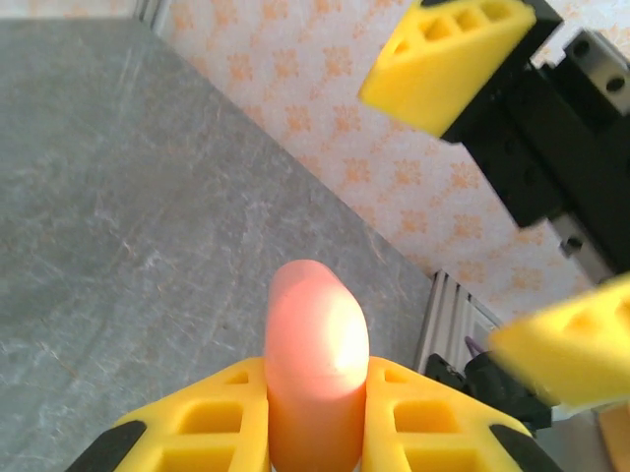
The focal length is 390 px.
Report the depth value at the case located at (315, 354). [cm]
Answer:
7.0 centimetres.
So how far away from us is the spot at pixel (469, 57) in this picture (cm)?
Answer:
13.3 centimetres.
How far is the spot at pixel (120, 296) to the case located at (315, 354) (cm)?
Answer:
34.2 centimetres.
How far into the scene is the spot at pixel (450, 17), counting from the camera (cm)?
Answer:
13.0 centimetres.
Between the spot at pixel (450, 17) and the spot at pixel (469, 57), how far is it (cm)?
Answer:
1.5 centimetres.
